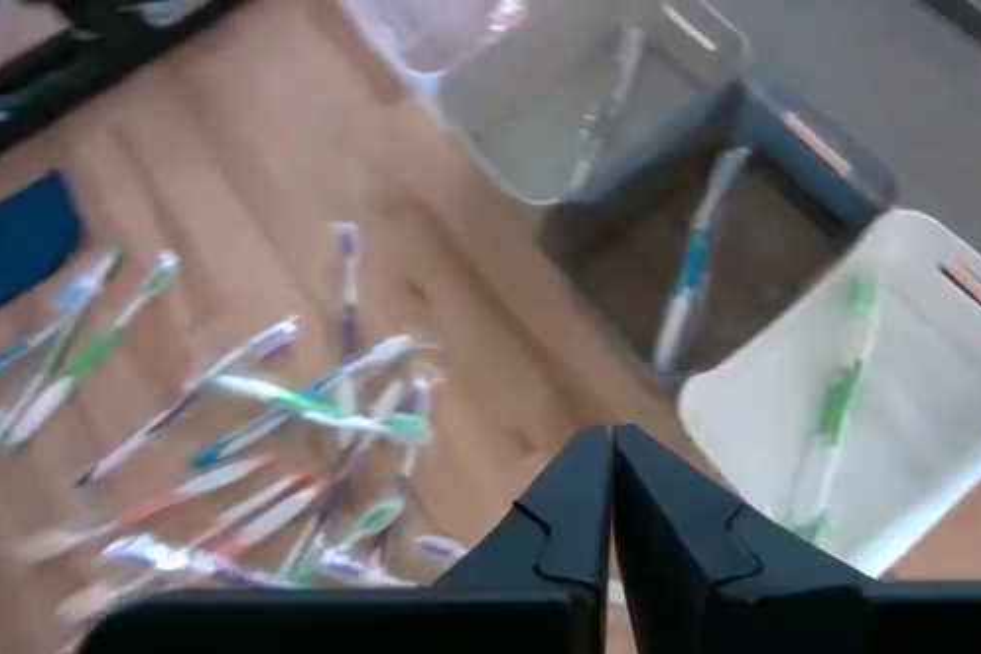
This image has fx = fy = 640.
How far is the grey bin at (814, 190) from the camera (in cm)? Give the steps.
Real span: about 20.1 cm
Edges: (594, 316), (837, 128)
Span in the image = sqrt((837 - 594)^2 + (316 - 128)^2) = 307 px
Depth = focal length * real span / span in the image = 640 * 20.1 / 307 = 41.9 cm
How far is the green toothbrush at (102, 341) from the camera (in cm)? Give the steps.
Real span: about 18.6 cm
Edges: (11, 447), (176, 256)
Span in the image = sqrt((176 - 11)^2 + (447 - 256)^2) = 252 px
Depth = focal length * real span / span in the image = 640 * 18.6 / 252 = 47.2 cm
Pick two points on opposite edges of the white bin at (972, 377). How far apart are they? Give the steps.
Real span: about 14.5 cm
Edges: (801, 300), (974, 486)
Span in the image = sqrt((974 - 801)^2 + (486 - 300)^2) = 254 px
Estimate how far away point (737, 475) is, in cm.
41.4
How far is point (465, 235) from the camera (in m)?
0.501
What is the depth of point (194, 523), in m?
0.447
